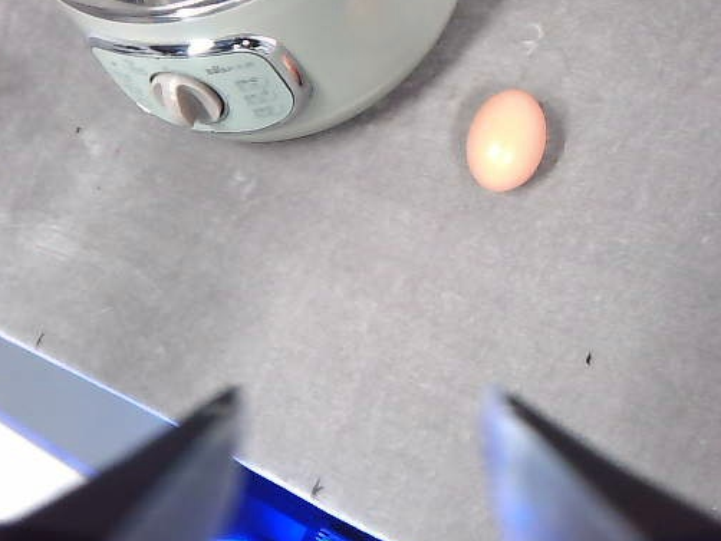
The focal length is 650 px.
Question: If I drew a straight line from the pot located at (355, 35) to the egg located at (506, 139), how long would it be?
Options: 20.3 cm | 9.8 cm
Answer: 9.8 cm

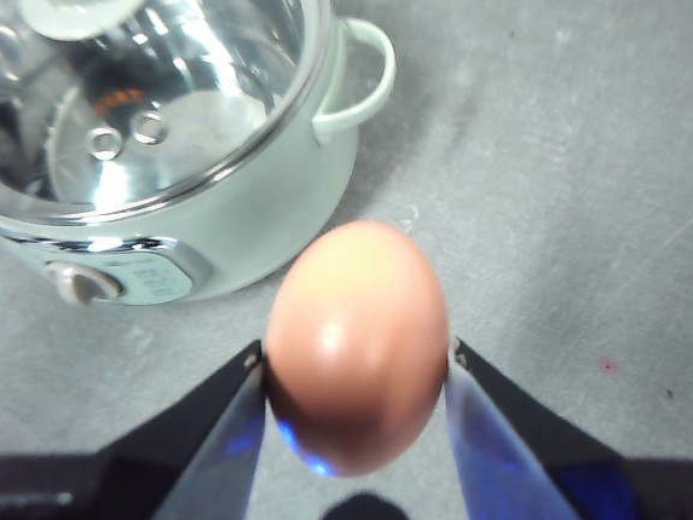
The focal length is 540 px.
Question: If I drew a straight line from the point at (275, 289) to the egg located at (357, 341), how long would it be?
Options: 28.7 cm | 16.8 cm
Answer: 28.7 cm

